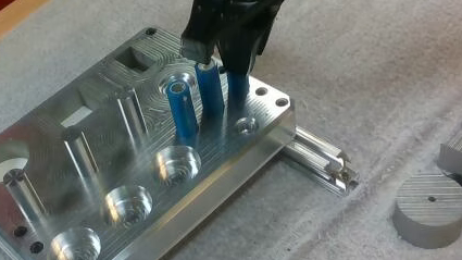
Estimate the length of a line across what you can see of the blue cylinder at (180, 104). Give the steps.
Physical size ≈ 5.0 cm
Opposite edges: (175, 80), (188, 139)
Size in pixels = √((188 - 175)² + (139 - 80)²) = 60 px
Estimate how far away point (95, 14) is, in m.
0.765
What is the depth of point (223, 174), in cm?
51.2
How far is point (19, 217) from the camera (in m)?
0.514
